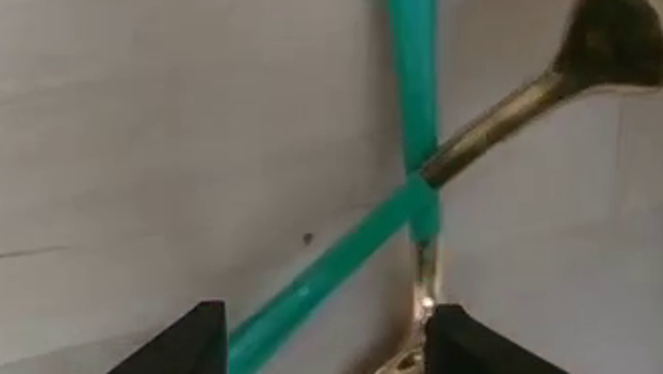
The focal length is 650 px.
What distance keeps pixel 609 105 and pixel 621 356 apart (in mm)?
65

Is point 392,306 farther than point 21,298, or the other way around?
point 392,306

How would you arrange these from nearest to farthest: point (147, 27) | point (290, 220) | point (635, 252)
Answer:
point (147, 27) → point (290, 220) → point (635, 252)

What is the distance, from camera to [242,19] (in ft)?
0.35

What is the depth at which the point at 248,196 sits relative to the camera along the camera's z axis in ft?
0.39

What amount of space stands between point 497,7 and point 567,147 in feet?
0.11

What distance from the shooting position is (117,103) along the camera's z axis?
0.353 ft

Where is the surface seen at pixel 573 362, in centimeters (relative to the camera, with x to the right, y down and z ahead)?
(5.6, 4.1, 15.7)

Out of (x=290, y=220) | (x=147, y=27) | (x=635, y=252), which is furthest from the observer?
(x=635, y=252)

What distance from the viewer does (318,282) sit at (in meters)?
0.12

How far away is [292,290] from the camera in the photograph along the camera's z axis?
12.4 centimetres

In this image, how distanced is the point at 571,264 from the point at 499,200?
25 mm

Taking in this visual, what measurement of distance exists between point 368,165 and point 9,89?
0.07 metres

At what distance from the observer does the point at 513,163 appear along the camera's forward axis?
131mm

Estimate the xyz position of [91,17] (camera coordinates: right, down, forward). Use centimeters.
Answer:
(-3.9, -2.7, 10.1)

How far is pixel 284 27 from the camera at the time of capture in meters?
0.11

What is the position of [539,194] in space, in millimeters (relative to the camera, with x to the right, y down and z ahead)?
(41, 2, 136)

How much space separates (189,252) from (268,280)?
0.02 m

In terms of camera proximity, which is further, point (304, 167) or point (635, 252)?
point (635, 252)

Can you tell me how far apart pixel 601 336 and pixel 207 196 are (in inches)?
3.89

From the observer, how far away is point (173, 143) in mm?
113

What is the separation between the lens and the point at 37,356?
0.402ft

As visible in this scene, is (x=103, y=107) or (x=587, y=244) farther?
(x=587, y=244)
